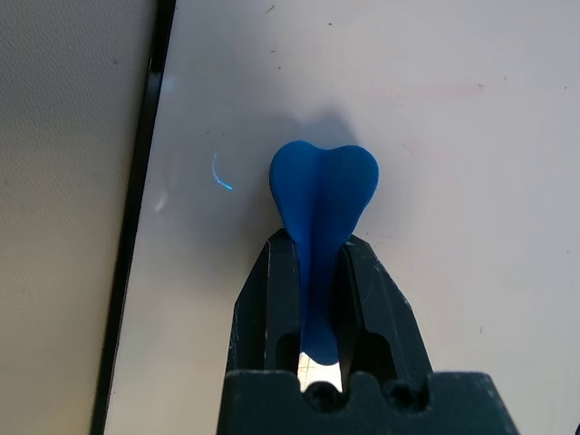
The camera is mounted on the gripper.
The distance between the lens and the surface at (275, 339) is 8 centimeters.
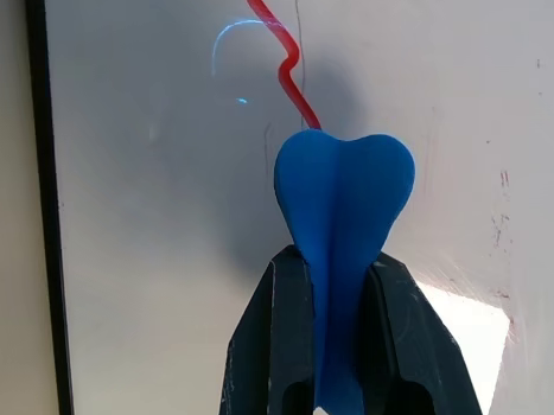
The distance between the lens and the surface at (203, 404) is 19 centimeters.
